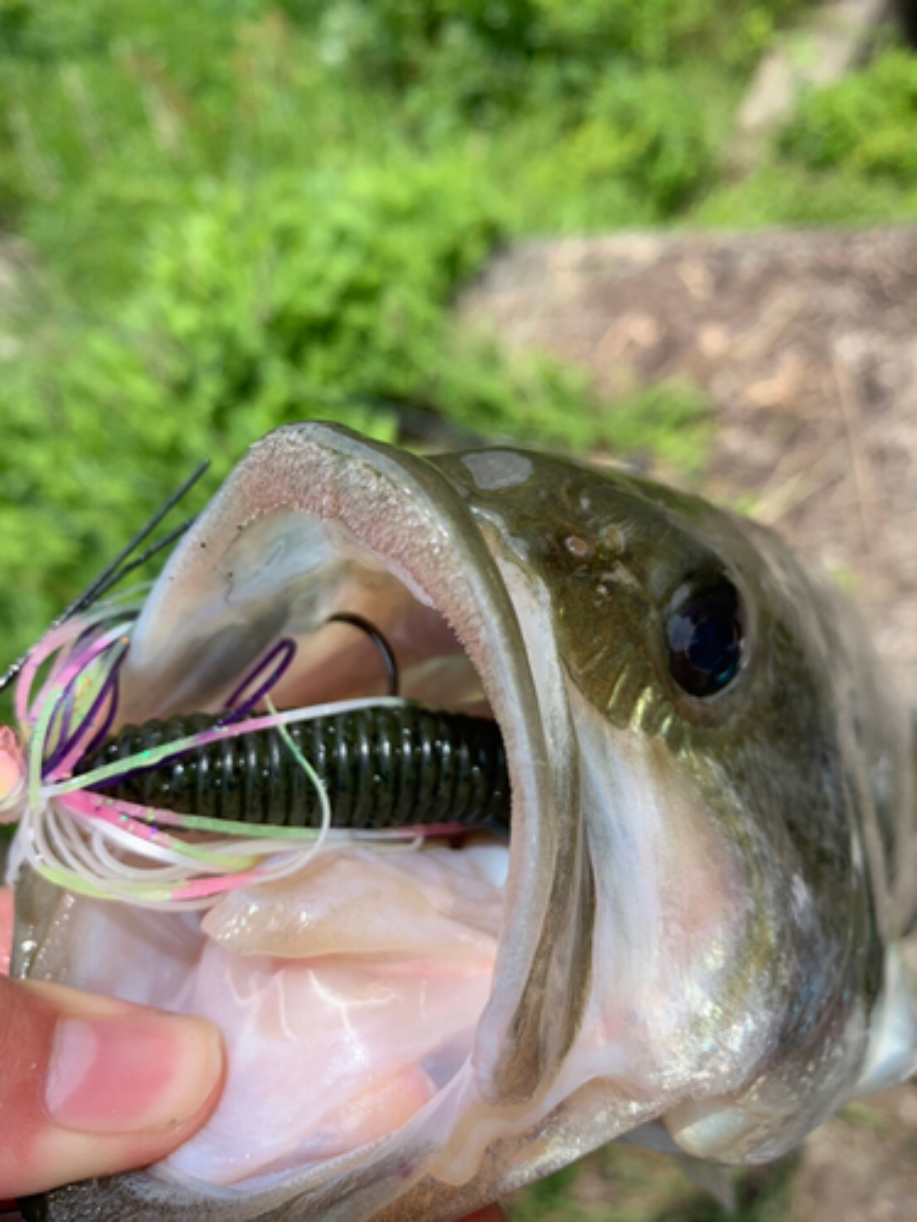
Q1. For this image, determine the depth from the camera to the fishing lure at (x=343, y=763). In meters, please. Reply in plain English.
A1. The fishing lure at (x=343, y=763) sits 0.151 m from the camera.

